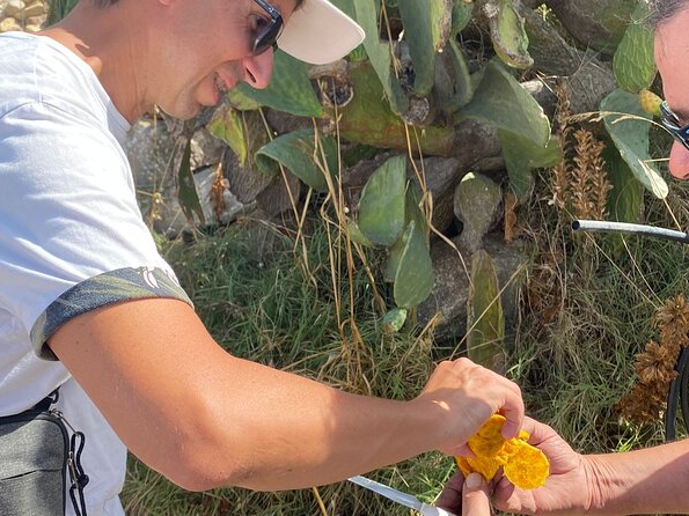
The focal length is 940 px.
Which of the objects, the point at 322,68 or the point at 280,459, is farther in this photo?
the point at 322,68

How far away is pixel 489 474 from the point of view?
5.91ft

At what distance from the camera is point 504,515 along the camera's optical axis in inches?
102

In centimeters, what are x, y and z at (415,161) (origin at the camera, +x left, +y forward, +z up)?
(-21, 280, 29)

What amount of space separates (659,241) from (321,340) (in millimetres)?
1051

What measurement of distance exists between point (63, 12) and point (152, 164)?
0.94 metres

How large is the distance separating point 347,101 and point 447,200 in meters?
0.49

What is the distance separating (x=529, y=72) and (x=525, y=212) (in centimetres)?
45

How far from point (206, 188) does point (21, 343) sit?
2.24 metres

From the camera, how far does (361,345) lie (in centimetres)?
266

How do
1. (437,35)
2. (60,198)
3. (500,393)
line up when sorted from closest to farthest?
(60,198), (500,393), (437,35)

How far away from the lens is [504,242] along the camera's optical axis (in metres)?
2.85

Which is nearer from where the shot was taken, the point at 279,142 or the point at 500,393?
the point at 500,393

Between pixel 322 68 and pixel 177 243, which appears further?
pixel 177 243

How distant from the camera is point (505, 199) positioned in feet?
9.16

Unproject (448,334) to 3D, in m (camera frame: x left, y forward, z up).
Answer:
(-0.31, 2.81, -0.23)

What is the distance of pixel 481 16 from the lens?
284 cm

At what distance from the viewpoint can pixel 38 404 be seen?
1460 mm

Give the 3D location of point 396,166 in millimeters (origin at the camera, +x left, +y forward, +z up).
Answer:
(-141, 2544, 249)

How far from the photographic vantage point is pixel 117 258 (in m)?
1.16

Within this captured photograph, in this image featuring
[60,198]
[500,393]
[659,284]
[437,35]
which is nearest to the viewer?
[60,198]

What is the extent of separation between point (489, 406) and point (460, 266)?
46.2 inches

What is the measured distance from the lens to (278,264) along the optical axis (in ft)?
9.53
